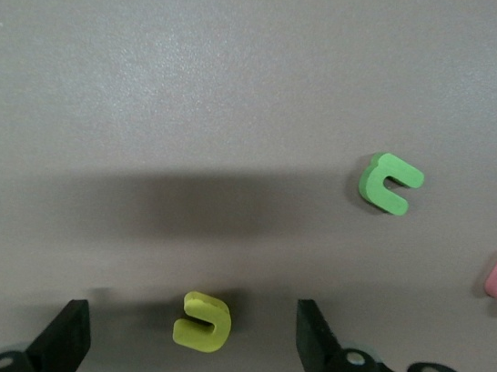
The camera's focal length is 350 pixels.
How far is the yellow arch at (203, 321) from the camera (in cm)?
15.6
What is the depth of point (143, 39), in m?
0.152
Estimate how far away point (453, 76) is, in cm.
16.2
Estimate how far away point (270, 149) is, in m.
0.160
